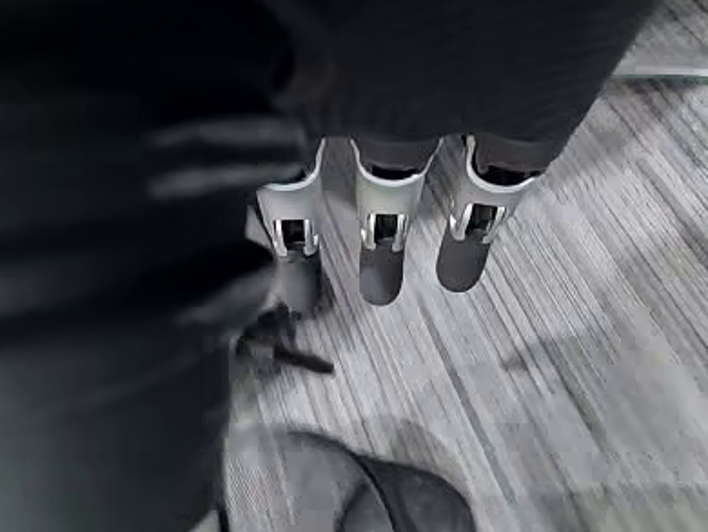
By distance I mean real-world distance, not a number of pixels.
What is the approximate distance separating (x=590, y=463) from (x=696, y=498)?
91 mm

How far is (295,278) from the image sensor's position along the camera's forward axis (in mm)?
161

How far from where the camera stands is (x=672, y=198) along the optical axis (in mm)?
556

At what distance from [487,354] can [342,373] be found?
0.647 ft

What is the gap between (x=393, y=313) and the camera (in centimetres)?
69.0

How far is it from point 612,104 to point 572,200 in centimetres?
11.2

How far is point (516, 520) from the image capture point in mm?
537

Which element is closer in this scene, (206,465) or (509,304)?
(206,465)

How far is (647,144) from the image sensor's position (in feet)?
1.914

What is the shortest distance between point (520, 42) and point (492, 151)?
4.7 centimetres

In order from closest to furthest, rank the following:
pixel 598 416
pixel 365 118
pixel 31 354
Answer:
pixel 31 354 → pixel 365 118 → pixel 598 416

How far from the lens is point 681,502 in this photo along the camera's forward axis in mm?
474

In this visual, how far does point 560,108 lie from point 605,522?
538 millimetres

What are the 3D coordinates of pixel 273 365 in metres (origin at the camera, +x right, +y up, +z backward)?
(-0.117, -0.145, -0.775)

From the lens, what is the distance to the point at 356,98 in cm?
7.4

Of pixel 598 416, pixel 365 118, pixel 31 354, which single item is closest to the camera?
pixel 31 354

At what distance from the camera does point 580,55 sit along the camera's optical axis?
0.236 feet

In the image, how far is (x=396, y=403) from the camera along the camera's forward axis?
650 millimetres

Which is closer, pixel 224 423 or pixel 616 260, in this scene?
pixel 224 423

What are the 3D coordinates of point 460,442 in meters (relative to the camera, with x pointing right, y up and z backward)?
(0.119, -0.198, -0.593)

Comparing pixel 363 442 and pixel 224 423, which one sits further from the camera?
pixel 363 442

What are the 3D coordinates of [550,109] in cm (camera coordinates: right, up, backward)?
(2.9, 2.2, -8.2)
